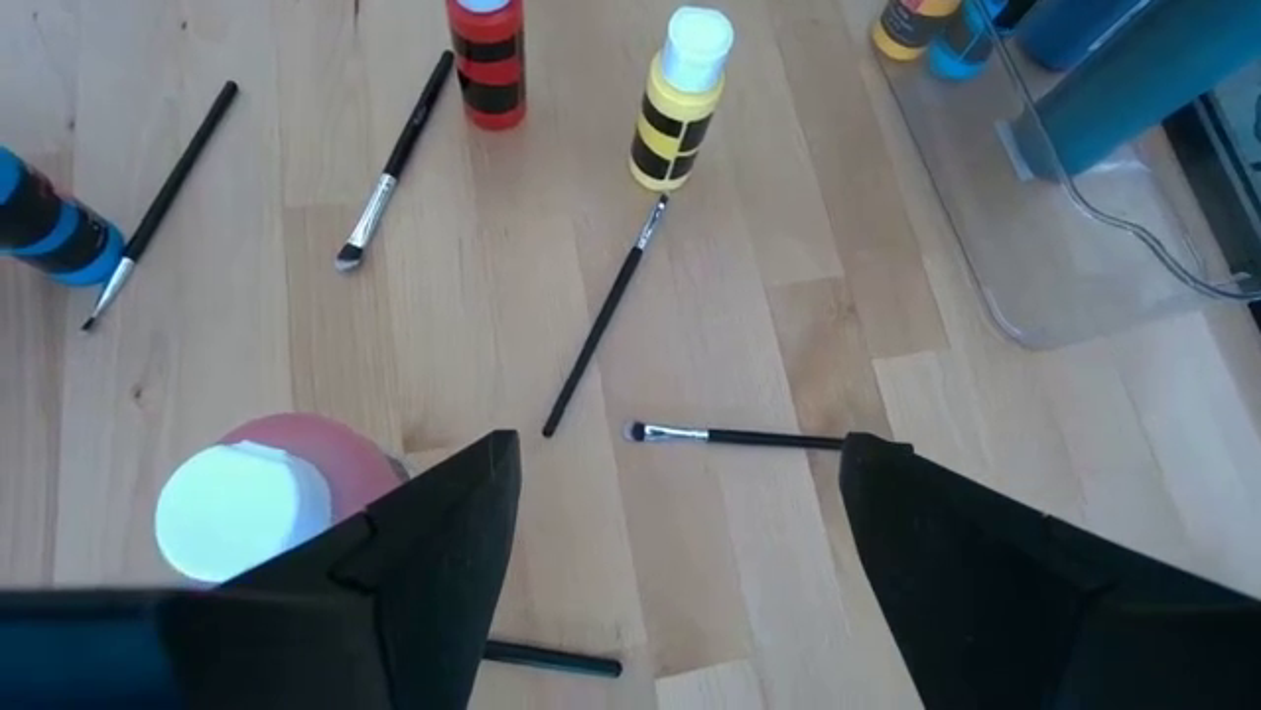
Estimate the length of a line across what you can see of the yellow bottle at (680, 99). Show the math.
Real size ≈ 3.1 cm
Endpoints: (646, 91), (713, 107)
Apparent size = √((713 - 646)² + (107 - 91)²) = 69 px
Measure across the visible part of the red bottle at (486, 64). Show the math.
Real size ≈ 3.1 cm
Endpoints: (455, 65), (522, 63)
Apparent size = √((522 - 455)² + (65 - 63)²) = 67 px
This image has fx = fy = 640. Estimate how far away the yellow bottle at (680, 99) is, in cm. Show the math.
Distance = focal length · real size / apparent size = 640 · 3.1 / 69 = 28.8 cm
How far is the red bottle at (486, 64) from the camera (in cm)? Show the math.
Distance = focal length · real size / apparent size = 640 · 3.1 / 67 = 29.6 cm
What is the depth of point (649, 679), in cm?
27.5
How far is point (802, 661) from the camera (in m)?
0.285
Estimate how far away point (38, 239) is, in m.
0.257
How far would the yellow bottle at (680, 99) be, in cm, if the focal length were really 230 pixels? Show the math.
Distance = focal length · real size / apparent size = 230 · 3.1 / 69 = 10.3 cm
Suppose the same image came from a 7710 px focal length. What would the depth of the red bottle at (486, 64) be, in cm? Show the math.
Distance = focal length · real size / apparent size = 7710 · 3.1 / 67 = 356.7 cm
